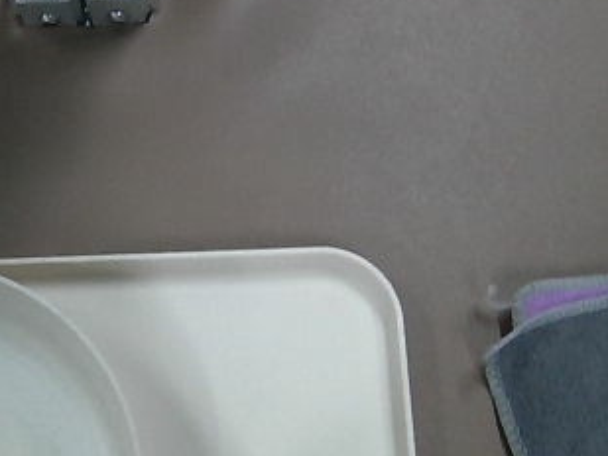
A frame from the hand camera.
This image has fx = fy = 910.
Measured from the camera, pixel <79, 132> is four hundred twenty-five millimetres away.
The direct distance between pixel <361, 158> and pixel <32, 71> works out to one hundred sixty-two millimetres.
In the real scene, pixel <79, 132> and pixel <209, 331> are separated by one hundred fourteen millimetres, point to point.
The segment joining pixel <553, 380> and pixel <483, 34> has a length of one hundred seventy millimetres.
